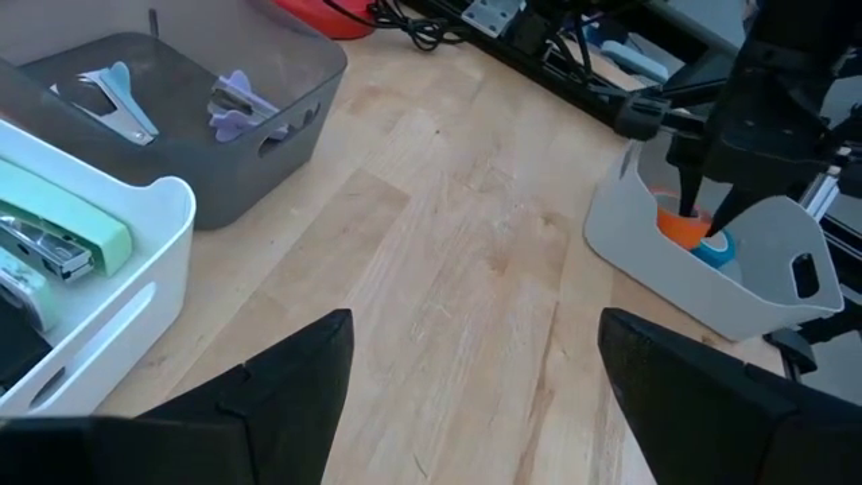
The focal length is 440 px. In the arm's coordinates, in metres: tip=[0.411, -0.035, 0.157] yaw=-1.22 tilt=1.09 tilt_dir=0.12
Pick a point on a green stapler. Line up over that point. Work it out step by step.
Green stapler: pixel (68, 231)
Going straight down, the gripper lands at: (334, 466)
Offset right in the picture ≈ -0.149 m
Offset up in the picture ≈ 0.083 m
Picture right, in the arm's axes = (cos(yaw), sin(yaw)) = (cos(-1.22), sin(-1.22)) = (0.344, -0.939)
Picture up, in the arm's axes = (-sin(yaw), cos(yaw)) = (0.939, 0.344)
Move = offset right * picture right + offset up * picture up = -0.149 * (0.344, -0.939) + 0.083 * (0.939, 0.344) = (0.027, 0.168) m
Goal = tip + move = (0.411, -0.035) + (0.027, 0.168) = (0.438, 0.133) m
Length of the move = sqrt(0.027^2 + 0.168^2) = 0.170 m
Lined up already (within 0.02 m)? 0.170 >= 0.02, so no
